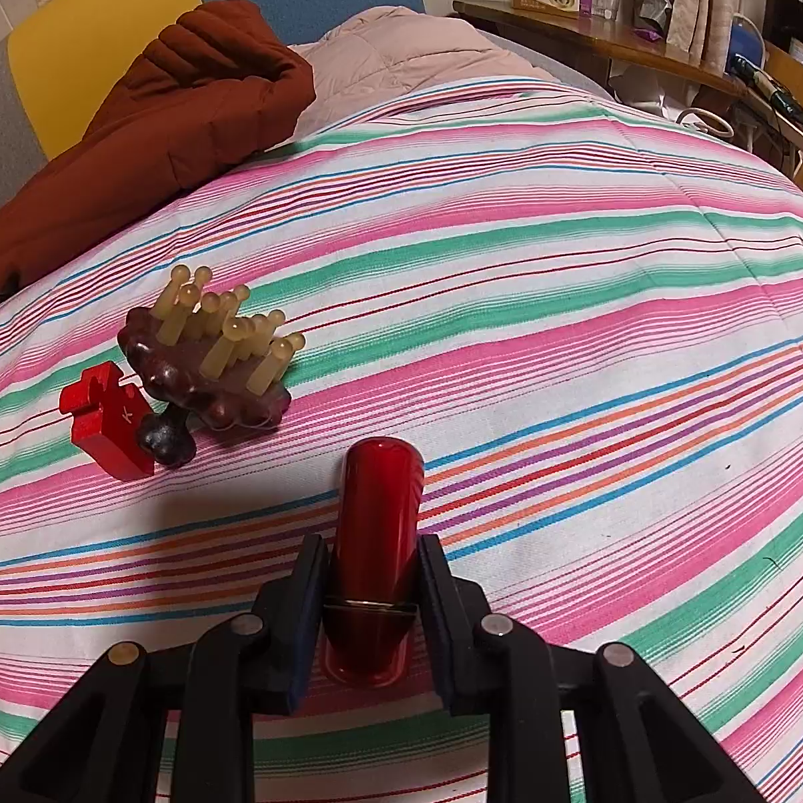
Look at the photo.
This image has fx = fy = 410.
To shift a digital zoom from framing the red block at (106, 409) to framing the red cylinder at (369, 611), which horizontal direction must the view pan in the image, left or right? right
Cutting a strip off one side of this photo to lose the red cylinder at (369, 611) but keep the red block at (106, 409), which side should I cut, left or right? right
